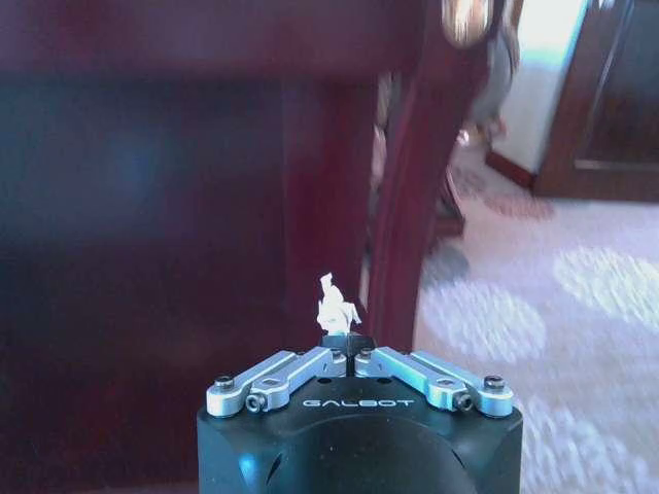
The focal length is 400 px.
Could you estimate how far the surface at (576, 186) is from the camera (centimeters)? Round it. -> The camera is 174 cm from the surface at (576, 186).
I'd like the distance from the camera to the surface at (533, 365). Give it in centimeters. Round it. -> Estimated at 95 cm.
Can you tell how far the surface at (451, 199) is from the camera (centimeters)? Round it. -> 121 cm.
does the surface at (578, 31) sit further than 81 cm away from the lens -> Yes.
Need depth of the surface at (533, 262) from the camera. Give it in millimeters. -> About 1325 mm.
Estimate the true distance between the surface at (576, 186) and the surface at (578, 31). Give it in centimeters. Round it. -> 61 cm or so.
